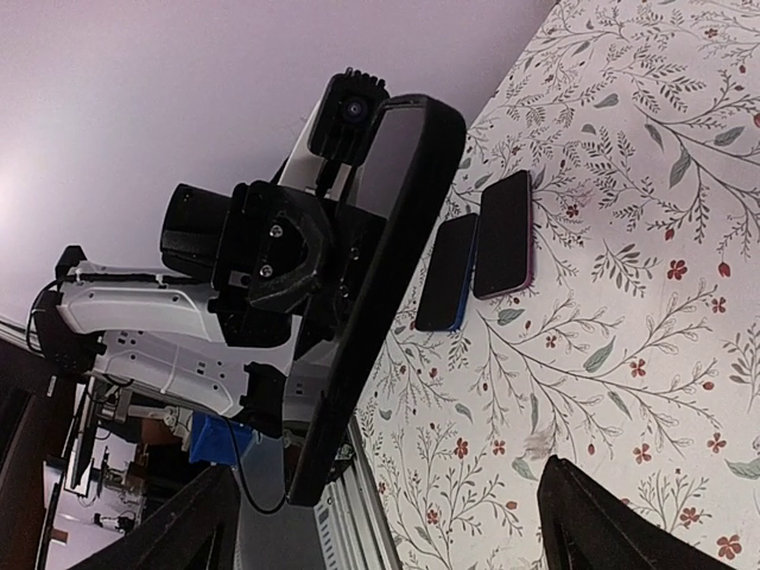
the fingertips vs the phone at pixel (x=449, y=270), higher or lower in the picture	Lower.
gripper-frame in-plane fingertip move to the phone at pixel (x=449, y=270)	7.9cm to the right, 9.8cm down.
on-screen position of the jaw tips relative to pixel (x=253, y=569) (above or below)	Above.
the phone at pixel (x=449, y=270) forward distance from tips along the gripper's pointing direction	36.7cm.
